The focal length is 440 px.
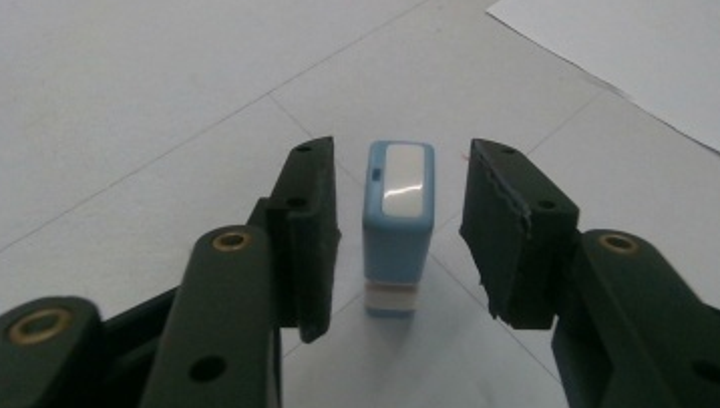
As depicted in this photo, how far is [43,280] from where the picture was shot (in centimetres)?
14.5

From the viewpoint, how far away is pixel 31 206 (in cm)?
16.0

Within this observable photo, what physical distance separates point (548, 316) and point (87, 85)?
0.199 meters

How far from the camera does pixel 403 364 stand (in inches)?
5.08

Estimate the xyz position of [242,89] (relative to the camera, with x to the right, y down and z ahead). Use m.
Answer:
(-0.049, -0.048, 0.185)

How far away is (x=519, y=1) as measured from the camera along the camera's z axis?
21.0 cm

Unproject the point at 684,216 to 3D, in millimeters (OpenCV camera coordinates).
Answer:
(115, 4, 150)

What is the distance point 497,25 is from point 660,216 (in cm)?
11.0

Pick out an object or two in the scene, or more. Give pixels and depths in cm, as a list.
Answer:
- small blue stamp (399,222): 9.2 cm

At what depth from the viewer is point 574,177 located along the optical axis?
0.160 meters

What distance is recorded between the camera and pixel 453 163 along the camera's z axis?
16.4 cm

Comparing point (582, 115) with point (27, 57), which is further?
point (27, 57)

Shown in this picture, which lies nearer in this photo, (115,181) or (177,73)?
(115,181)

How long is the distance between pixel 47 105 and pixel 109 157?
0.139ft

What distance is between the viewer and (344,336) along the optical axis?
0.439ft

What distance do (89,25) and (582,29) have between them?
0.750 feet

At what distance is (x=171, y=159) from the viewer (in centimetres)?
16.8
